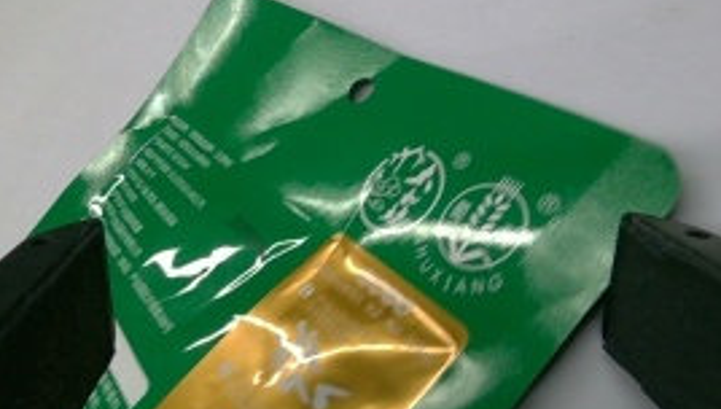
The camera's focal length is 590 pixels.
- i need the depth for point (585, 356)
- 11.0 cm.
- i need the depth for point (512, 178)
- 12.9 cm.
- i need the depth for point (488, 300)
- 12.0 cm.
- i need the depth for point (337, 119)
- 16.0 cm.
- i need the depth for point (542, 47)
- 14.6 cm.
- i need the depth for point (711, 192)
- 11.2 cm.
